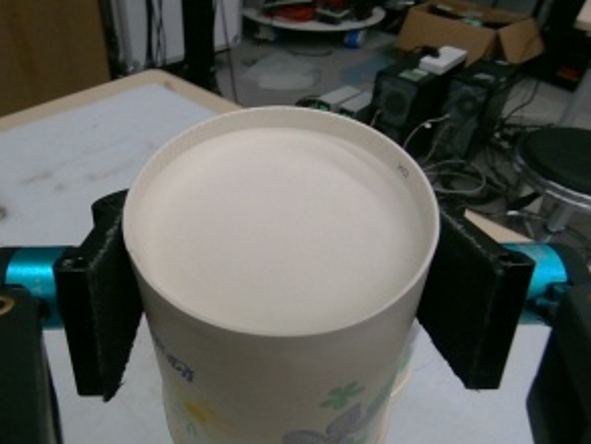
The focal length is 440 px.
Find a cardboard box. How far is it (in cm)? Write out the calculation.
Location: (486, 31)
Opposite edges: (405, 20), (542, 46)
Size in pixels = √((542 − 405)² + (46 − 20)²) = 139 px
Real size ≈ 71.9 cm
Depth = focal length × real size / size in pixels = 440 × 71.9 / 139 = 227.6 cm
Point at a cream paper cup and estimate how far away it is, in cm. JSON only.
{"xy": [282, 213], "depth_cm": 8.6}
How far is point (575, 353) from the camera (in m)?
0.06
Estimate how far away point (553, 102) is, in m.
2.23
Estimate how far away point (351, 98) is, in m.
1.91
